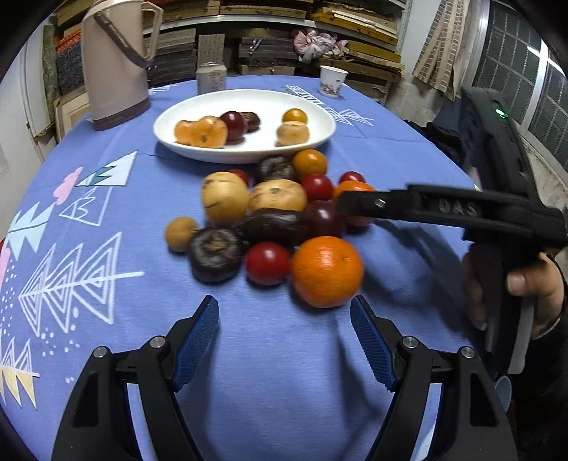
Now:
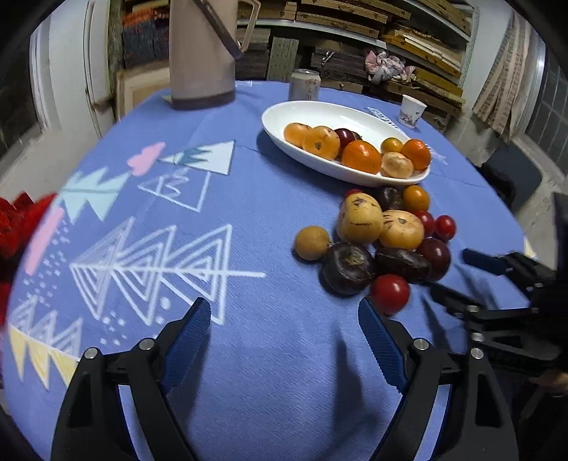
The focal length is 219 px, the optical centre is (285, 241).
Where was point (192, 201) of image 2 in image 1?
[95, 217]
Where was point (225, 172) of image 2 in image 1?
[124, 183]
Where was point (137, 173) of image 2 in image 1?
[60, 202]
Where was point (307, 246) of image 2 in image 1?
[173, 239]
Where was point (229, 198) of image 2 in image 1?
[122, 207]
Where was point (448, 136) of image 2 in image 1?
[389, 103]
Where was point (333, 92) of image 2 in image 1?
[251, 79]
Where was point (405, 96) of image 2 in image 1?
[324, 67]
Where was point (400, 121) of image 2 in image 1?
[321, 92]
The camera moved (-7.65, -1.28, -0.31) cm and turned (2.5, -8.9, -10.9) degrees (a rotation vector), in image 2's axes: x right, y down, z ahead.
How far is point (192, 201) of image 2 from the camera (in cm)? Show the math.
Match in image 1: (95, 217)
Lens distortion: too large to triangulate
Depth: about 20.3 cm
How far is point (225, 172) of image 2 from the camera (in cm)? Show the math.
Match in image 1: (124, 183)
Lens distortion: too large to triangulate
Depth: about 23.7 cm
